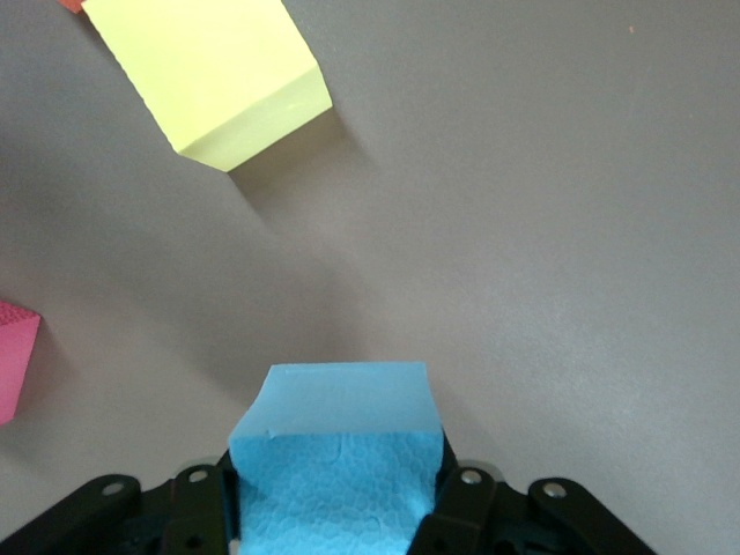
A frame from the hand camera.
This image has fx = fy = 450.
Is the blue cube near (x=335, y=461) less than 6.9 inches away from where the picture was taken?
Yes.
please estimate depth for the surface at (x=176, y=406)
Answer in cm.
From the lens, the surface at (x=176, y=406) is about 23.7 centimetres away.
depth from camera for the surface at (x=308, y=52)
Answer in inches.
The camera is separated from the surface at (x=308, y=52) by 6.2 inches.
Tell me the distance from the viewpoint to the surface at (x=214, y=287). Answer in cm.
In camera coordinates, the surface at (x=214, y=287) has a depth of 22.9 centimetres.
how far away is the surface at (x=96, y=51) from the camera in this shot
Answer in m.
The surface at (x=96, y=51) appears at a camera distance of 0.215 metres.
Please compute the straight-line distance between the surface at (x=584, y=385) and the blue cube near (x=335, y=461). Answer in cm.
The blue cube near (x=335, y=461) lies at a distance from the surface at (x=584, y=385) of about 16.7 centimetres.
